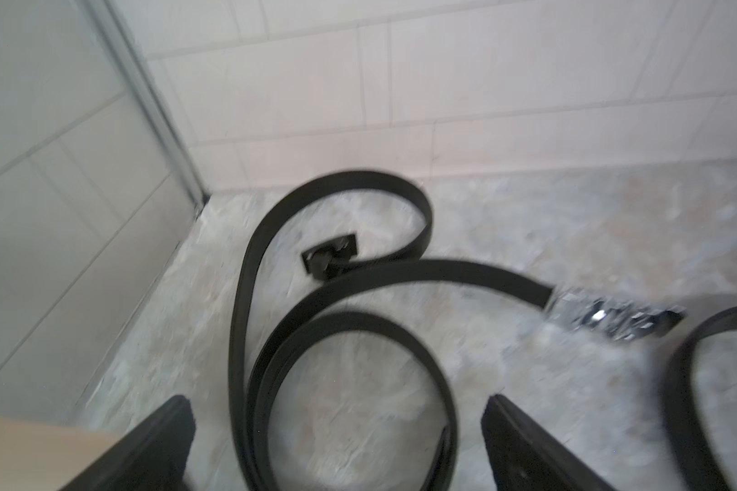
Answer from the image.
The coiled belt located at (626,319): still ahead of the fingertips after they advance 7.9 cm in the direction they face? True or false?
True.
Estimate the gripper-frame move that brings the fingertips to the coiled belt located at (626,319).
22.3 cm to the right, 7.9 cm down, 12.0 cm forward.
